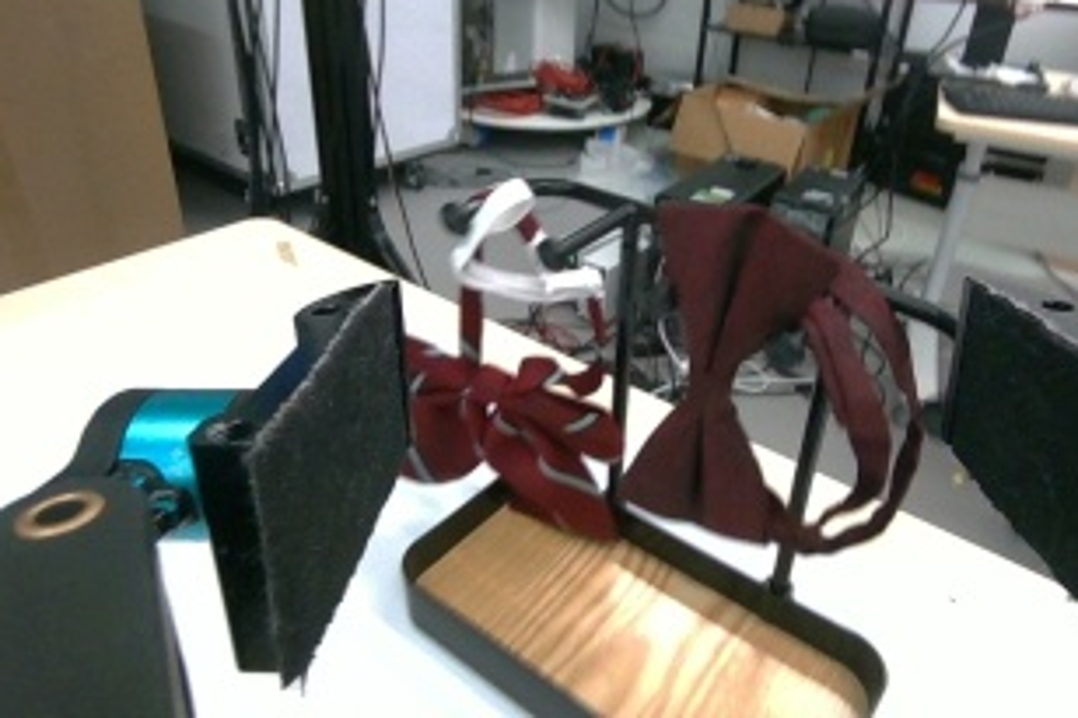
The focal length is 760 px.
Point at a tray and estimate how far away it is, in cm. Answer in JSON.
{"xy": [610, 628], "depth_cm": 33.9}
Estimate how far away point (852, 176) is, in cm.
186.8
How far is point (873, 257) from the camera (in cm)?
225.4
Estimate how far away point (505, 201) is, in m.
0.282
